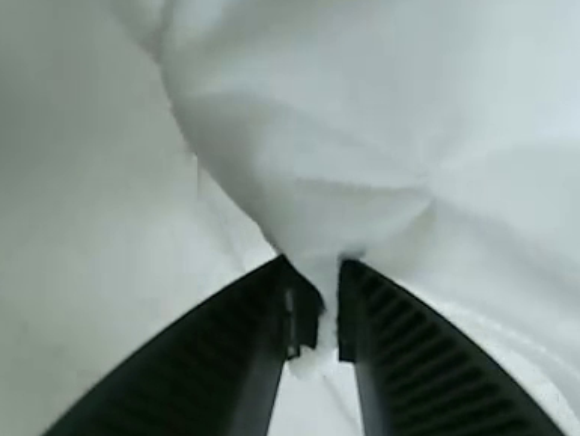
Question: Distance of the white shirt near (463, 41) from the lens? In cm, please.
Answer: The depth is 14.9 centimetres.

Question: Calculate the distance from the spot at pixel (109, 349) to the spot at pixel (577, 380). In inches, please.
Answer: Straight line: 5.0 inches.

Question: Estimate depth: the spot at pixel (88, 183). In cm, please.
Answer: Close to 17.1 centimetres.

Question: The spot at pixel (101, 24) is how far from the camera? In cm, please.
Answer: Somewhere near 15.5 centimetres.

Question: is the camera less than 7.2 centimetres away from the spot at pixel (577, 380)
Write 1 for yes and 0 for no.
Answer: 0

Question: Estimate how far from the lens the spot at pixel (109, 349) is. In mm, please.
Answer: 192 millimetres from the camera.

